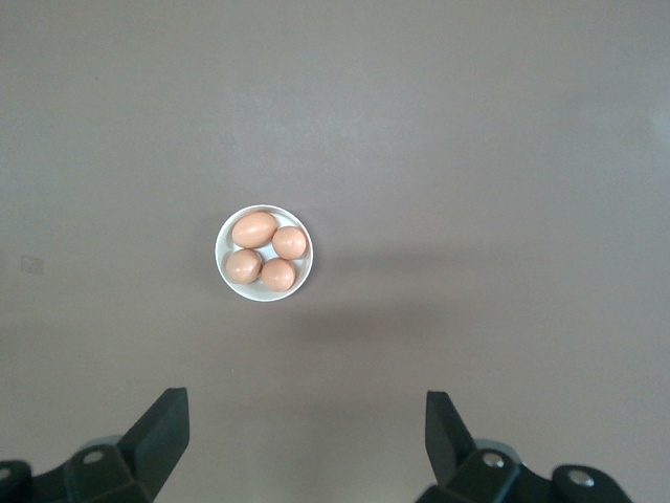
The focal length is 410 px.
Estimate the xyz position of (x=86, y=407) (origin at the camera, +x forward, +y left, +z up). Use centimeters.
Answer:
(57.4, 36.0, -22.0)

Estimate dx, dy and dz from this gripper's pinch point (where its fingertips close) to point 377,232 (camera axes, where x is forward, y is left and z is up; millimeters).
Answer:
(374, -63, 88)

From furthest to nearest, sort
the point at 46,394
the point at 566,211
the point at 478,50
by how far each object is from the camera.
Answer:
the point at 46,394
the point at 566,211
the point at 478,50

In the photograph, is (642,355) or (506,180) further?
(642,355)

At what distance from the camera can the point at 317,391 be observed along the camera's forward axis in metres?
0.574

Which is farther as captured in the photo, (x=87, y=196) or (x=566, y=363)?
(x=566, y=363)

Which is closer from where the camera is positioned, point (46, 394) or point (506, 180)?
point (506, 180)

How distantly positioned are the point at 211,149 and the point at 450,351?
42.2cm

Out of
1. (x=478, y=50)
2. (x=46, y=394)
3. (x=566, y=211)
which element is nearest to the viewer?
(x=478, y=50)

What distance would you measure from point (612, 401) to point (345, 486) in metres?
0.409

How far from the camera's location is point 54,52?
49.8 cm

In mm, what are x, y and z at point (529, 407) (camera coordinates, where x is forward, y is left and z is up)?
(581, -277, -222)

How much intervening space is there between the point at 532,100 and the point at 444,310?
0.296 m

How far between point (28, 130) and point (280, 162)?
32.3 centimetres

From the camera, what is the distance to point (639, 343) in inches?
22.33

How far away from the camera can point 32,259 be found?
1.770ft

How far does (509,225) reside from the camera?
53.8 cm

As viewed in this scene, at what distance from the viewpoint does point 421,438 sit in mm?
587

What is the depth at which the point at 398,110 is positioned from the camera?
51.3 centimetres

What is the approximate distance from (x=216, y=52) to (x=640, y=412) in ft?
2.513

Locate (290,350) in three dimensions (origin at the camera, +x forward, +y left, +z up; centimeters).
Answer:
(56.4, 6.6, -13.5)

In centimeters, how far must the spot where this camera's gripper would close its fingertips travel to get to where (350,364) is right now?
41.6

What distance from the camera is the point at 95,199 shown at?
528mm

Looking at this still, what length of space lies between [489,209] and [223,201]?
0.350 metres

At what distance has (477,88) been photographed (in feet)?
1.671

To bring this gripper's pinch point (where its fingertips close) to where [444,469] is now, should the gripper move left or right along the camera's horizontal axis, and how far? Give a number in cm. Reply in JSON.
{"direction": "right", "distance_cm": 4.3}

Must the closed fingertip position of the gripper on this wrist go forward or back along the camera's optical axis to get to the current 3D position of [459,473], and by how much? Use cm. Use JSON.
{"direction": "back", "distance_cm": 6.2}
